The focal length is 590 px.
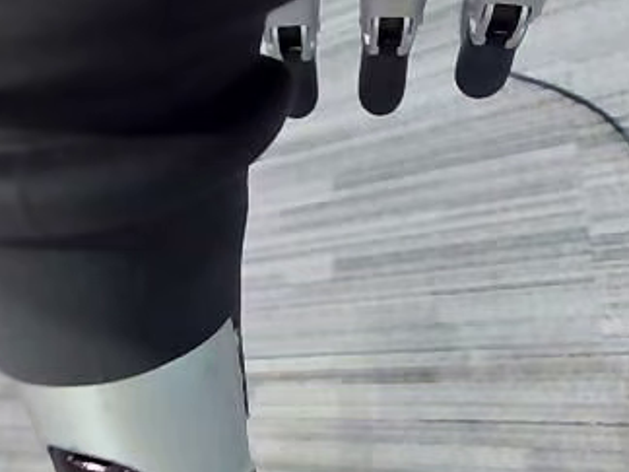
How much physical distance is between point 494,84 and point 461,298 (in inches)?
19.00

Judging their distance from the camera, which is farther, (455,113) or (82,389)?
(455,113)

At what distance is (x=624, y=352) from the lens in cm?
56.6

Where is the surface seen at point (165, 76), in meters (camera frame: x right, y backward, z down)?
(-0.012, -0.045, -0.012)

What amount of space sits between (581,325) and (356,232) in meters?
0.271

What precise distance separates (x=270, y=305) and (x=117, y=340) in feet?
2.334

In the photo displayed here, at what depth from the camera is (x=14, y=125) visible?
0.153ft

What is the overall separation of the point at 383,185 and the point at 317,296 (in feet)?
0.528

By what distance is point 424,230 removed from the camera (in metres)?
0.689

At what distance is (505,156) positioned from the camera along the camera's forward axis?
66.6cm

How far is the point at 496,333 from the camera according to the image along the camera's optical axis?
0.622m

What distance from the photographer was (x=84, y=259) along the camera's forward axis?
5.6 centimetres

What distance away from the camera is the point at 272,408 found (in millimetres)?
729

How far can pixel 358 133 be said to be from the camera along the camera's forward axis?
30.20 inches

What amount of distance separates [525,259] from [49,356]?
61.7 cm

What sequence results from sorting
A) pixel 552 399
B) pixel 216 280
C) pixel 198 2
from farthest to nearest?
pixel 552 399 → pixel 216 280 → pixel 198 2

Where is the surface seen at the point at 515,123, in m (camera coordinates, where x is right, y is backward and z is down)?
(0.227, -0.670, -0.128)

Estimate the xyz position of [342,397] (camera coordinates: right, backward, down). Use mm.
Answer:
(32, -686, 187)

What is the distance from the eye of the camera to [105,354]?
6.4cm

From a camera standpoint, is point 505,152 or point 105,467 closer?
point 105,467

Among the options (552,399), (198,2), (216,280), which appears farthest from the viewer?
(552,399)

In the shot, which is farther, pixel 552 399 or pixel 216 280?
pixel 552 399

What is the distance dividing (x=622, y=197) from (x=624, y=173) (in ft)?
0.082
